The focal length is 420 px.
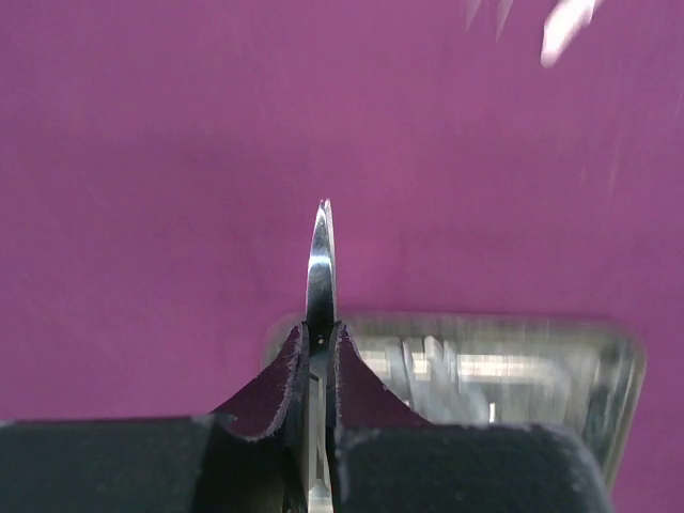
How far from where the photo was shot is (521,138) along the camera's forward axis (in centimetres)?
23.3

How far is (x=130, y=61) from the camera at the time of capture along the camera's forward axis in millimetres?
221

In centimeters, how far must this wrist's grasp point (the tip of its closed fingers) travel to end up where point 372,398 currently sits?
6.7

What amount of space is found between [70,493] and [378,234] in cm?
22.4

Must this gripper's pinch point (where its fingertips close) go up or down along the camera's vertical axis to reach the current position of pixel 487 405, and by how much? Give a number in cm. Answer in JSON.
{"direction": "down", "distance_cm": 7.4}

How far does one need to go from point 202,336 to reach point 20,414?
145 millimetres

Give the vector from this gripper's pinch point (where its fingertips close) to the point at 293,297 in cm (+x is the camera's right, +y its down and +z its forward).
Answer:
(-2.6, -0.1, 11.1)

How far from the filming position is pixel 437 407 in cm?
28.1

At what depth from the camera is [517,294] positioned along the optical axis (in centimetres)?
25.9

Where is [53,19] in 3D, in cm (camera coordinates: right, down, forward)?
(-15.4, -12.5, 21.5)

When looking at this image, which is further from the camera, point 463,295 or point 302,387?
point 463,295

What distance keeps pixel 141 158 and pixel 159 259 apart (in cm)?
6.0

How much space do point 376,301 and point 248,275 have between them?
8.1 cm

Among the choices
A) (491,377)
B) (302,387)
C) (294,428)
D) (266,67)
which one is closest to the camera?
(294,428)

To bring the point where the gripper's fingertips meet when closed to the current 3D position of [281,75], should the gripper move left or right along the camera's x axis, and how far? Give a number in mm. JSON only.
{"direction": "left", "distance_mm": 28}

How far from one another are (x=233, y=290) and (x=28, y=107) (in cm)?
15.1

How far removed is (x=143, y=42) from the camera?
218 millimetres

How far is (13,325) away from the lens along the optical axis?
265 mm

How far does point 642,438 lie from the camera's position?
11.49 inches

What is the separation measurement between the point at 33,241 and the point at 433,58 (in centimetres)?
25.6

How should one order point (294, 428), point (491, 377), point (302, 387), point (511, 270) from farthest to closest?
point (491, 377) > point (511, 270) > point (302, 387) > point (294, 428)

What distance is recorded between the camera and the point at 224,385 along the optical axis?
0.278 metres

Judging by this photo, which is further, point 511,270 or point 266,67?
point 511,270

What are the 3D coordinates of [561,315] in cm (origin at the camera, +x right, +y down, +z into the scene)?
(13.5, 3.5, 26.3)

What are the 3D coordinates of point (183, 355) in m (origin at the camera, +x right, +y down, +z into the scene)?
(-0.109, 0.062, 0.271)

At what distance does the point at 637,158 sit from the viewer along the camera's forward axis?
9.28 inches
